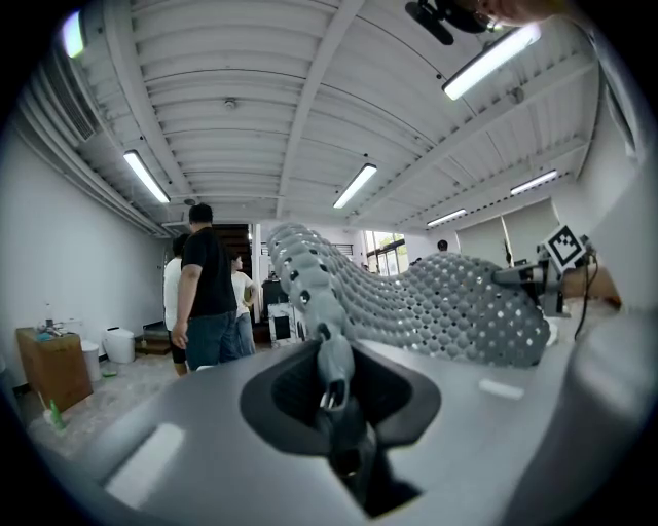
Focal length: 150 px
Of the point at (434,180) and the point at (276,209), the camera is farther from the point at (276,209).
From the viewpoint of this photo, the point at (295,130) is 135 cm away.
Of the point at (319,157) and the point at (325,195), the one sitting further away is the point at (325,195).
